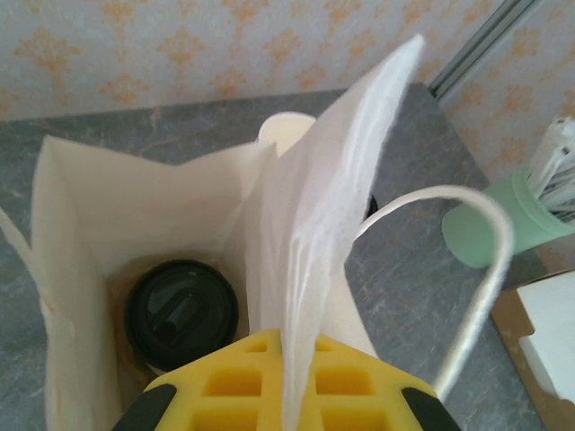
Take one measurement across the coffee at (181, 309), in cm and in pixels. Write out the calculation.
Actual span ≈ 8.7 cm
Opposite edges: (127, 335), (231, 287)
Span in pixels = √((231 − 127)² + (335 − 287)²) = 115 px
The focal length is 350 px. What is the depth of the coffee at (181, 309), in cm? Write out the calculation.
Distance = focal length × actual span ÷ span in pixels = 350 × 8.7 ÷ 115 = 26.5 cm
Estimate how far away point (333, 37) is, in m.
0.521
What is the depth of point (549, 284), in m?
0.538
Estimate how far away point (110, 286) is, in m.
0.290
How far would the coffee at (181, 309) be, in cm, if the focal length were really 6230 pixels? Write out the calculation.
Distance = focal length × actual span ÷ span in pixels = 6230 × 8.7 ÷ 115 = 471.3 cm
